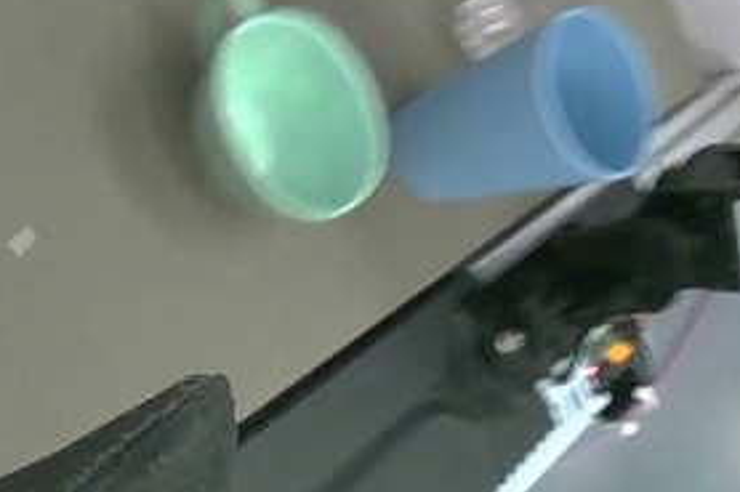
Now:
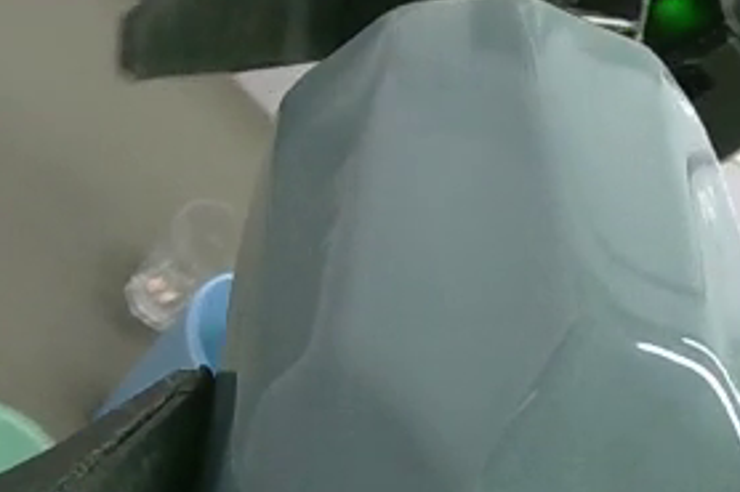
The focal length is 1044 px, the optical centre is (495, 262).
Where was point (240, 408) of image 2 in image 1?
moved
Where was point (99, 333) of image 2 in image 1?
[426, 37]
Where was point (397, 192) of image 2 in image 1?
out of view
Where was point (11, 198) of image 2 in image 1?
out of view
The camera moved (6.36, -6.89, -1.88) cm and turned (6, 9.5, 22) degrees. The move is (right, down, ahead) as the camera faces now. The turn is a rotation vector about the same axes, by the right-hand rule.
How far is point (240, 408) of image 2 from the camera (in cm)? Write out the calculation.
Match in image 1: it moved, so can't triangulate
Estimated depth ≈ 12.1 cm
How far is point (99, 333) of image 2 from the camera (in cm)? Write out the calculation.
Match in image 1: (426, 37)
Lens distortion: small
Without the rotation = (426, 37) rotated by (-6, -9.5, -22) degrees = (194, 218)
Parallax in y = 218 - 333 = -115 px
Pixels from centre = 218 - 262 = -44 px
Depth = (focal length × move down - pixels from centre × move ahead) / parallax = (1044 × (-6.89) - (-44) × (-1.88)) / (-115) = (-7193.16 - 82.72) / (-115) = -7275.88 / (-115) = 63.3 cm
